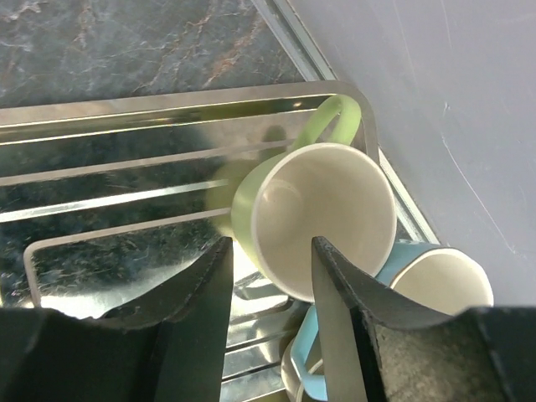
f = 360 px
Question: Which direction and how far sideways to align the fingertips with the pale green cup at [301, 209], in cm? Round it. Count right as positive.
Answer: 2

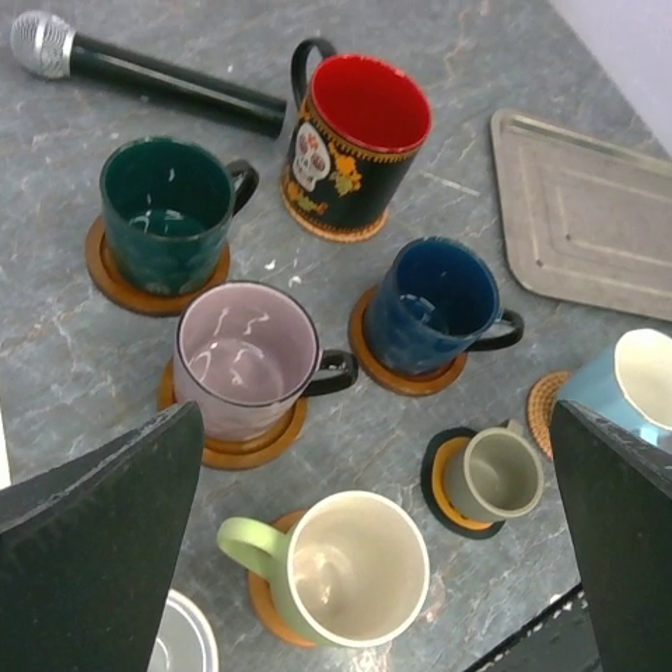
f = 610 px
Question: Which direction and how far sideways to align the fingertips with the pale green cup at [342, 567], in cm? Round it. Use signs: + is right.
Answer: -3

